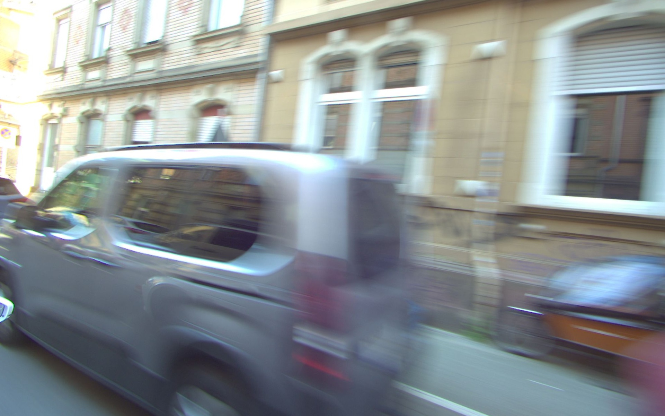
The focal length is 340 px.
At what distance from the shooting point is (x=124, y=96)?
9587mm

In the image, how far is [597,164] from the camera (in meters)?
8.50

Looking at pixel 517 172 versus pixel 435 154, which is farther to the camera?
pixel 435 154

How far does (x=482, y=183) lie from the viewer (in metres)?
4.58

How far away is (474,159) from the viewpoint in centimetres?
466

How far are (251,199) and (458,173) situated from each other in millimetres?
3802

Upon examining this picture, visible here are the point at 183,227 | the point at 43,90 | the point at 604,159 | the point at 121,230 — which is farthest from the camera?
the point at 43,90

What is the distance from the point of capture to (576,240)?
4.18 m

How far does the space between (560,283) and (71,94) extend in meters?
13.6

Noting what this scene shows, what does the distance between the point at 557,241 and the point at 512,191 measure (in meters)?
0.80

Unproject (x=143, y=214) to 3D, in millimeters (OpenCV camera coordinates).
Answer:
(-1461, -19, 2626)

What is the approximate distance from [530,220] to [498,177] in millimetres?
681

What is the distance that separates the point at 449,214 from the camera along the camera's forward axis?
4781 mm

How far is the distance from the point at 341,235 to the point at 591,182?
30.9ft

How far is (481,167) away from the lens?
4.60m

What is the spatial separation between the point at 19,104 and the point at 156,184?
1611 cm

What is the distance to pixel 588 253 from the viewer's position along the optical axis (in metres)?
4.09

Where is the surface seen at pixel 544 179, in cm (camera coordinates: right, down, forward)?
(270, -47, 438)

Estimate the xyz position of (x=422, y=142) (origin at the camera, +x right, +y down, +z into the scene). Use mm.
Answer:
(1115, -911, 4326)

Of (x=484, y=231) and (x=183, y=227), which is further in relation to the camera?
(x=484, y=231)

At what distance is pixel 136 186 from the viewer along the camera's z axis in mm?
2340

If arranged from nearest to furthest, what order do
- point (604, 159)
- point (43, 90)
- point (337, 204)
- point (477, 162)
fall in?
point (337, 204) < point (477, 162) < point (604, 159) < point (43, 90)

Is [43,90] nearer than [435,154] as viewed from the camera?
No
